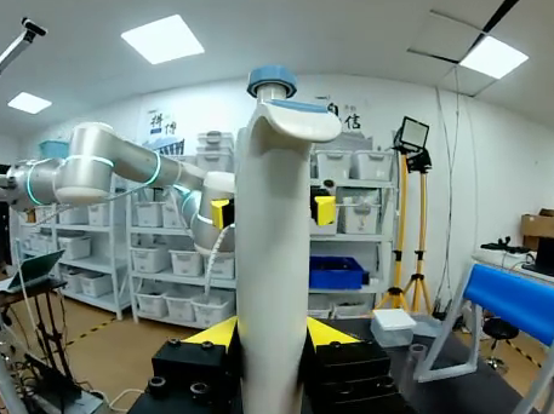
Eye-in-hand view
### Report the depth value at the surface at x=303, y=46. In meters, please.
I'd say 2.020m.

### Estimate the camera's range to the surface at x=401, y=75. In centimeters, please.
It's roughly 228.0cm from the lens.

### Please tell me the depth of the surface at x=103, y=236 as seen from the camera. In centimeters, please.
Estimated at 268.6cm.

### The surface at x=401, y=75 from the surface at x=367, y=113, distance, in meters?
Just about 0.633m.

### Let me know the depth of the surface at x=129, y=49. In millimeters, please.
I'd estimate 1781mm.

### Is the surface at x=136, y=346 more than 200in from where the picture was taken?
Nope.

